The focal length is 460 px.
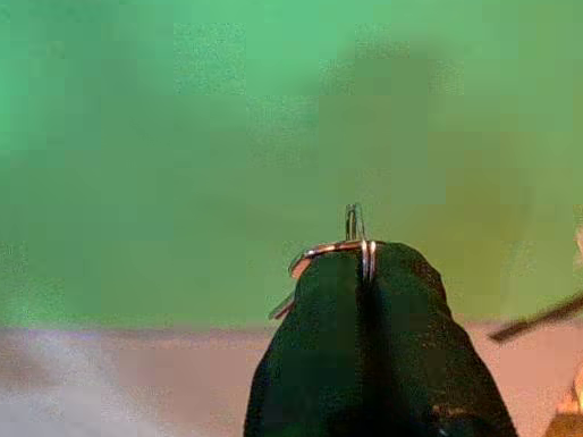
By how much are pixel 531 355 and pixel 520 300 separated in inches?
3.08

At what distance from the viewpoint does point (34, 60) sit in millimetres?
223

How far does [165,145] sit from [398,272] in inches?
7.68

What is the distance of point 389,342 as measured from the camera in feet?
0.213

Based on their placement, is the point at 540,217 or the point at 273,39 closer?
the point at 273,39

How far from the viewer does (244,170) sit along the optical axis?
0.253 m

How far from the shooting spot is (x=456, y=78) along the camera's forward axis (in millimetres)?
210

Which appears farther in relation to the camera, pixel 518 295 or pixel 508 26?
pixel 518 295

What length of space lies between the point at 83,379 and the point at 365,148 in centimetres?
34.3

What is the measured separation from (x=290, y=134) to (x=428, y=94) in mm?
71

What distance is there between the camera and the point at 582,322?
320 millimetres

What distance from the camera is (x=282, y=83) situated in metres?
0.219

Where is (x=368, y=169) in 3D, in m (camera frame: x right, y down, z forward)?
(0.041, -0.026, 0.246)

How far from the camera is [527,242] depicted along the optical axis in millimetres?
271

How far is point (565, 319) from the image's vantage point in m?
0.319

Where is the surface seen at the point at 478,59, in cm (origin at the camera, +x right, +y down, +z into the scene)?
(8.5, -7.2, 20.3)

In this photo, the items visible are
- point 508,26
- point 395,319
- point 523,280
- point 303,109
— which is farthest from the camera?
point 523,280

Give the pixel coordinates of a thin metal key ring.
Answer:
(347, 248)
